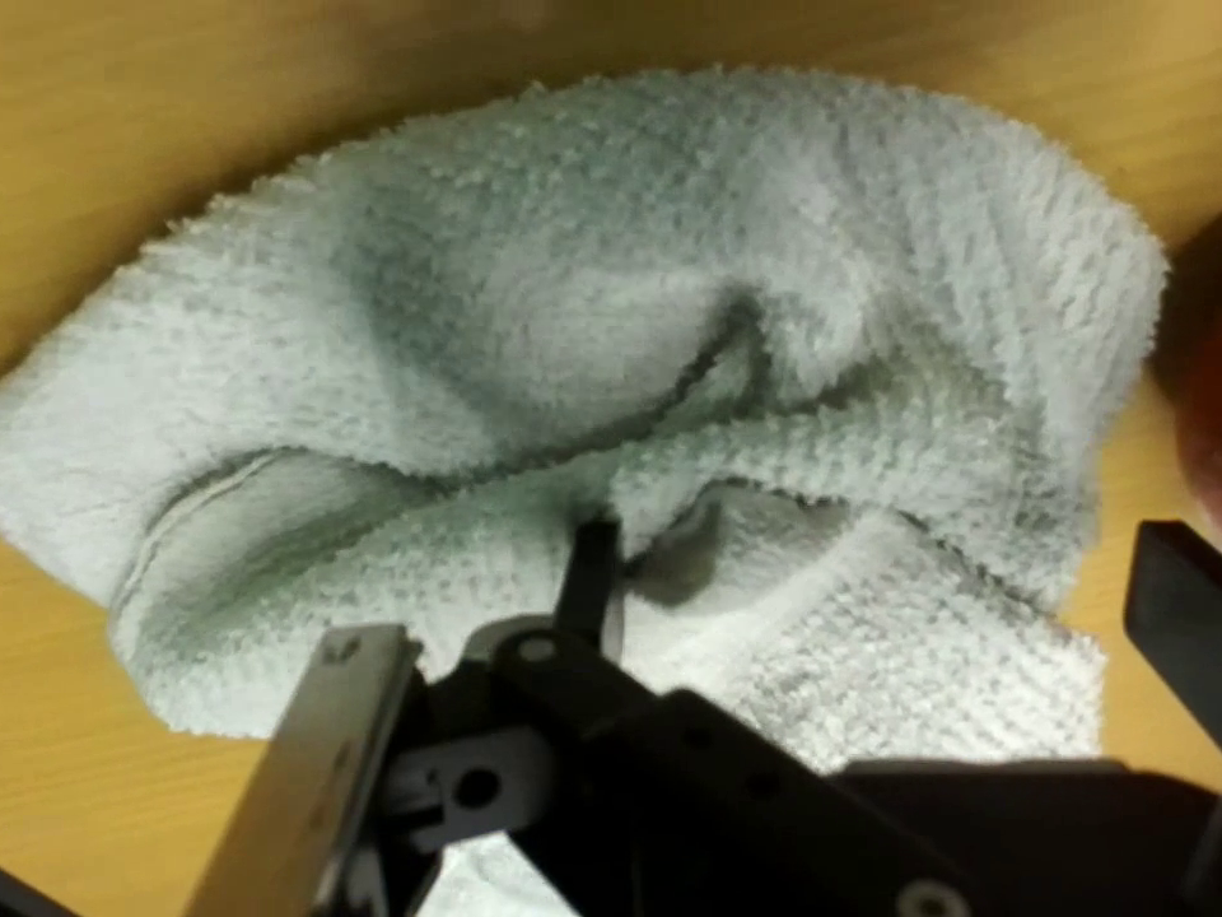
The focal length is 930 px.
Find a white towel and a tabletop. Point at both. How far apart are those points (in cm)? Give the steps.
White towel: at (663, 218), depth ≈ 13.6 cm
Tabletop: at (28, 218), depth ≈ 14.6 cm
Offset in the image plane ≈ 10.0 cm
Depth offset = 14.6 - 13.6 = 1.0 cm
Straight-line distance = √(offset in the image plane² + depth offset²) = √(10.0² + 1.0²) = 10.0 cm
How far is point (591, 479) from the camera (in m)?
0.15
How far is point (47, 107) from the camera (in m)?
0.14
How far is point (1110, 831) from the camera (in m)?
0.09
